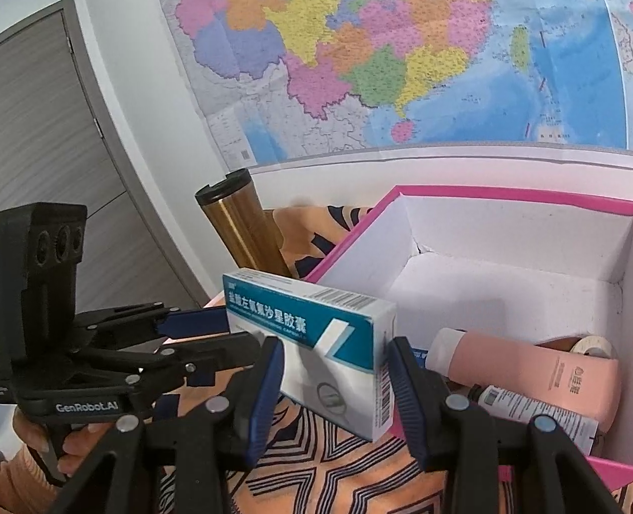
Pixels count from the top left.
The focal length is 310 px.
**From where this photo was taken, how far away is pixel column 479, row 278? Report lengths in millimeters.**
Around 322 millimeters

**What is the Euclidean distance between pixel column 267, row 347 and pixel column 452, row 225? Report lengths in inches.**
Around 11.8 inches

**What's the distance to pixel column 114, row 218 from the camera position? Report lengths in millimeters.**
Around 1161 millimeters

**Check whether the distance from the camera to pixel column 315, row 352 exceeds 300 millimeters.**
No

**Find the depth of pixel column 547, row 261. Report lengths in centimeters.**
Around 27.0 centimeters

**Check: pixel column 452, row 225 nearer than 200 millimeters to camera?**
No

